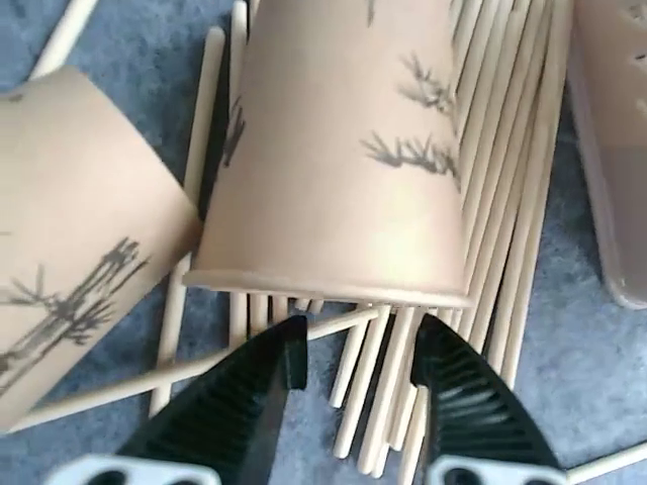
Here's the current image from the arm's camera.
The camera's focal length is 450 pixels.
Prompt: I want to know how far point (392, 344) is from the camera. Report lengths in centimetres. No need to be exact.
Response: 17

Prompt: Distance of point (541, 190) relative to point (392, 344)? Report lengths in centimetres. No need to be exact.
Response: 8

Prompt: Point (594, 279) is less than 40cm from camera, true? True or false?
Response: true

